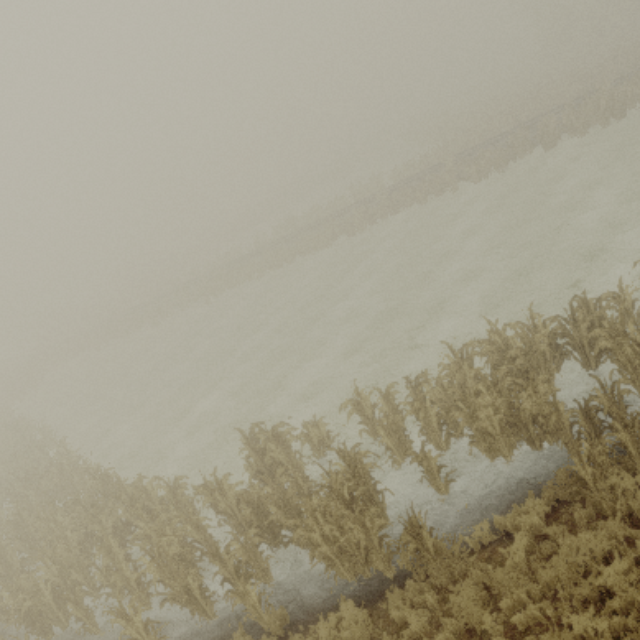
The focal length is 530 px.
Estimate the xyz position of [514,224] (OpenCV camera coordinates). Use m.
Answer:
(8.60, -4.19, 23.23)

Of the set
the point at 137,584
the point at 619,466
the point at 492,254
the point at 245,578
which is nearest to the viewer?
the point at 619,466

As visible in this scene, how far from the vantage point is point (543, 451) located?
1007 cm

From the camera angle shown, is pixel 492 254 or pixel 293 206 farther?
pixel 293 206

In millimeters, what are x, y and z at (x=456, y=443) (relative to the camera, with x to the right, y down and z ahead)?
(3109, 2814, 11809)

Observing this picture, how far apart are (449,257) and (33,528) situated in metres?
18.6

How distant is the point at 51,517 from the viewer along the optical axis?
1514 cm

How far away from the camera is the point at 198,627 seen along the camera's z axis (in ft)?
34.2

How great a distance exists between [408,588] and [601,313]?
6896 mm

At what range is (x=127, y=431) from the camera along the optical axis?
24.4m

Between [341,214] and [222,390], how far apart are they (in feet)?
65.0

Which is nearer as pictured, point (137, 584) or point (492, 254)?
point (137, 584)

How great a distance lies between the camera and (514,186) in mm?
27753

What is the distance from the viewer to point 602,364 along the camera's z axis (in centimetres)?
1170

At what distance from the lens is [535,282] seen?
17461 mm

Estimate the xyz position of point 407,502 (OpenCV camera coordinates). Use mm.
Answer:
(1814, 3795, 10758)

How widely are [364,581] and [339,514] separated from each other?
136cm

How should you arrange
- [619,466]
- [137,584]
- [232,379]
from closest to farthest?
1. [619,466]
2. [137,584]
3. [232,379]

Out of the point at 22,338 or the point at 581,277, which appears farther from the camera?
the point at 22,338

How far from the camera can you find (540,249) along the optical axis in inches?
771

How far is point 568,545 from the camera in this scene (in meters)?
7.72

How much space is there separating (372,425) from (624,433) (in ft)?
20.0
